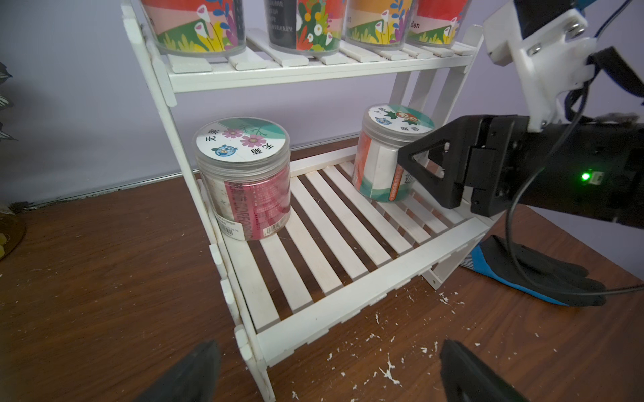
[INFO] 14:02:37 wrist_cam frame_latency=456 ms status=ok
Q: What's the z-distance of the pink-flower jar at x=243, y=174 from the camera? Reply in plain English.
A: In this image, the depth of the pink-flower jar at x=243, y=174 is roughly 7 in.
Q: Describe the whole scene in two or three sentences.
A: A white slatted rack stands on a brown wood-look surface, with colorful jars on its upper level and two more on the lower level. A black and white robot arm with a gripper reaches in from the right. A dark glove with blue edging lies behind the rack, and the wall is a pale purple-grey.
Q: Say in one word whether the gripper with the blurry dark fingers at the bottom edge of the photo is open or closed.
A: Open
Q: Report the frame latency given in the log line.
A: 456 ms
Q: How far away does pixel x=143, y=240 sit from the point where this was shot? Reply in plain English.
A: The depth of pixel x=143, y=240 is 15 in.
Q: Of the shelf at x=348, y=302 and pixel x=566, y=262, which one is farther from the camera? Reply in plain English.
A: Measured from the camera, the farther of pixel x=566, y=262 and the shelf at x=348, y=302 is pixel x=566, y=262.
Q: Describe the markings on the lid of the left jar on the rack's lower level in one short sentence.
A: The lid has pink flowers, a small blue animal face and dark Chinese characters on white and green.
